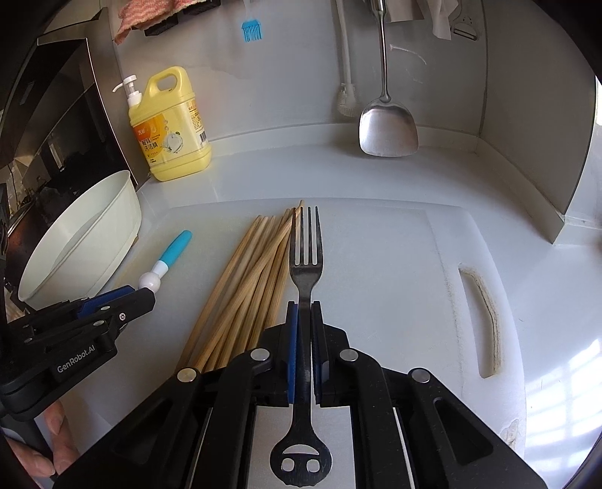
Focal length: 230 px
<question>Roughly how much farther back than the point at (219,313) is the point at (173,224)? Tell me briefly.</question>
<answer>Estimated 4.1 in.</answer>
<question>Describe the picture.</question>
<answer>A gripper holds a dark fork over a white cutting board with wooden chopsticks on a kitchen counter, while a second gripper at the left is by a blue-handled item.</answer>
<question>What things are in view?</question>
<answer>A dark metal fork, wooden chopsticks, a white cutting board, a yellow pump bottle, a metal spatula, a pale basin and a blue-handled item are in view.</answer>
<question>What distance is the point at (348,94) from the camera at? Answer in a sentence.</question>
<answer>I'd estimate 12.3 in.</answer>
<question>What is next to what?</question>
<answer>The wooden sticks lie on the white board next to the fork, and the yellow bottle stands on the counter behind the pale basin.</answer>
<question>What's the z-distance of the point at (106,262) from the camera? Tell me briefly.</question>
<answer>Maybe 8.1 in.</answer>
